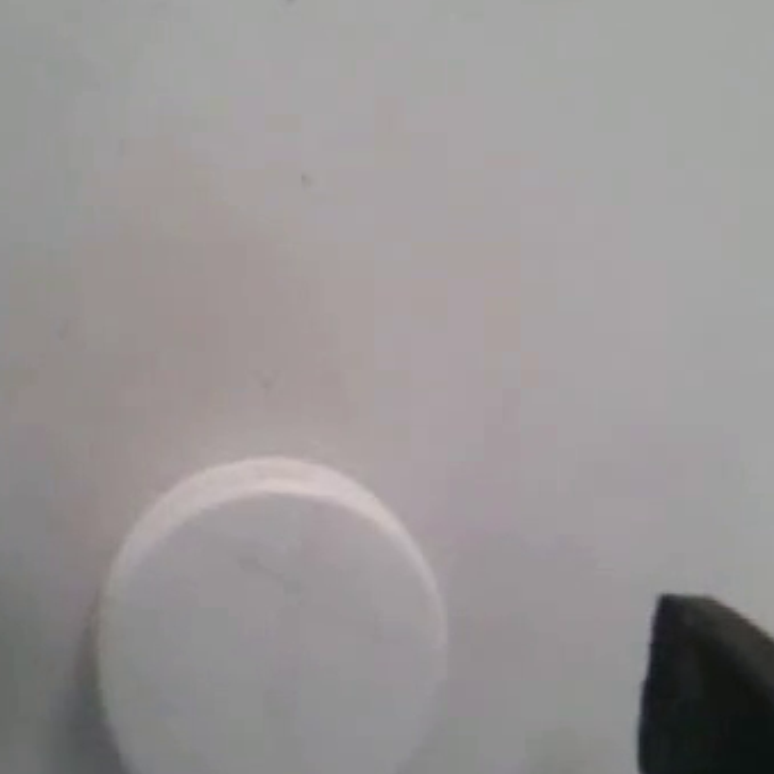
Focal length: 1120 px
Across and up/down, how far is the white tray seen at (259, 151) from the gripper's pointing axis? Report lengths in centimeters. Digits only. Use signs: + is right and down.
-0.6, -5.1
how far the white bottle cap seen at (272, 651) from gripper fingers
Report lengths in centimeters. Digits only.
0.6
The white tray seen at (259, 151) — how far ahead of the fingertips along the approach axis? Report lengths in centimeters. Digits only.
2.8
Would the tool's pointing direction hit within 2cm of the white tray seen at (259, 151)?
No
